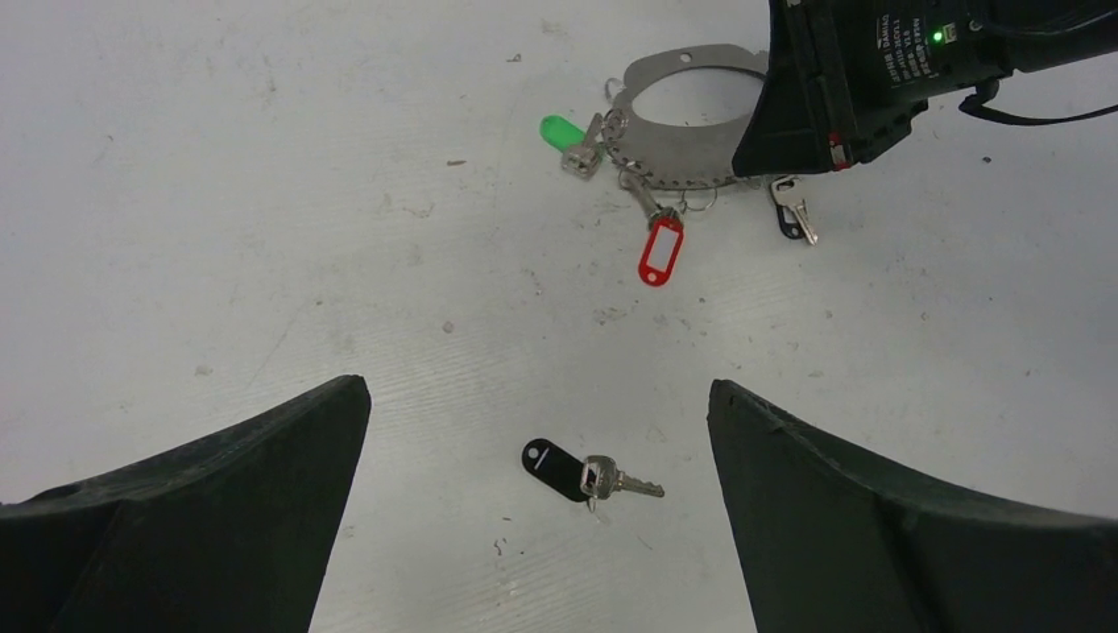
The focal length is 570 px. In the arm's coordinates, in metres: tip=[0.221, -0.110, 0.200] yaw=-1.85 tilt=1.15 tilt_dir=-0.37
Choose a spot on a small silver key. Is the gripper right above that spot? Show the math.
Small silver key: at (603, 480)
Spot straight below the gripper: (483, 434)
Error right in the picture ≈ 0.072 m
Error up in the picture ≈ -0.025 m
Picture right, in the arm's axes = (cos(yaw), sin(yaw)) = (cos(-1.85), sin(-1.85)) = (-0.276, -0.961)
Picture up, in the arm's axes = (-sin(yaw), cos(yaw)) = (0.961, -0.276)
Move = error right × picture right + error up × picture up = 0.072 × (-0.276, -0.961) + (-0.025) × (0.961, -0.276) = (-0.044, -0.062) m
Goal = tip + move = (0.221, -0.110) + (-0.044, -0.062) = (0.177, -0.172) m
Distance to move = √((-0.044)² + (-0.062)²) = 0.076 m
Lined up (within 0.02 m)? 0.076 ≥ 0.02, so no
